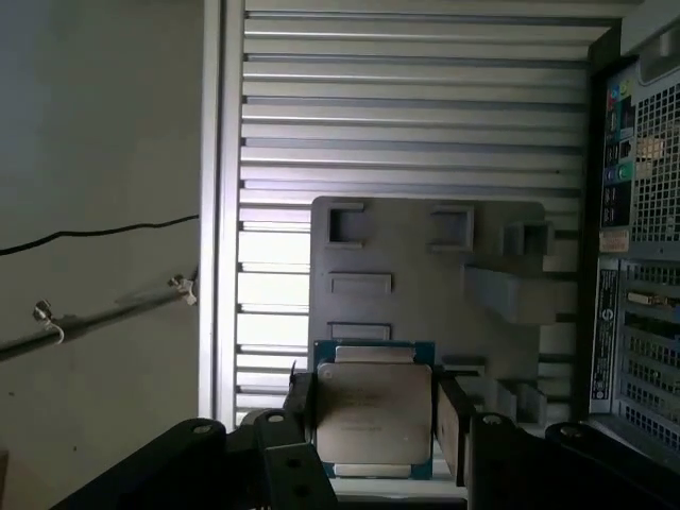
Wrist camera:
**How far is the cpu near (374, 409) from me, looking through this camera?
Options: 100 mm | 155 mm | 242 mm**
155 mm

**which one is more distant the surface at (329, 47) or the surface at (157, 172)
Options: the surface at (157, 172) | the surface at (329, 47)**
the surface at (157, 172)

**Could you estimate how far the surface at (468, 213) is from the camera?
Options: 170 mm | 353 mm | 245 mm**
353 mm

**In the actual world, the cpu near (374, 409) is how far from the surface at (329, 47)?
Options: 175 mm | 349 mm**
349 mm

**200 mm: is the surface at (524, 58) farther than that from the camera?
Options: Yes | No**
Yes

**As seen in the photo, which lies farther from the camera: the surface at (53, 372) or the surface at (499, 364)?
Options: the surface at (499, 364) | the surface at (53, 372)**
the surface at (53, 372)

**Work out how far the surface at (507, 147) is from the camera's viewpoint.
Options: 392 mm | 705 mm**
392 mm

